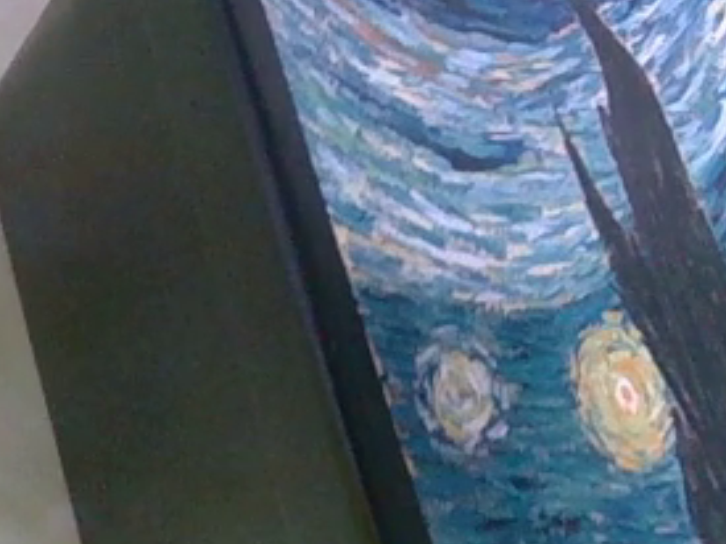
Input: Pixel (378, 238) and pixel (605, 128): which is further from the camera? Reply in plain English.
Output: That would be pixel (605, 128).
Input: Pixel (83, 471) and pixel (634, 455): which is further from the camera? Reply in plain English.
Output: That would be pixel (83, 471).
Input: What is the distance between the camera and pixel (611, 265)? (Unit: millimeters) Reply in plain English.
Output: About 117 mm from the camera.
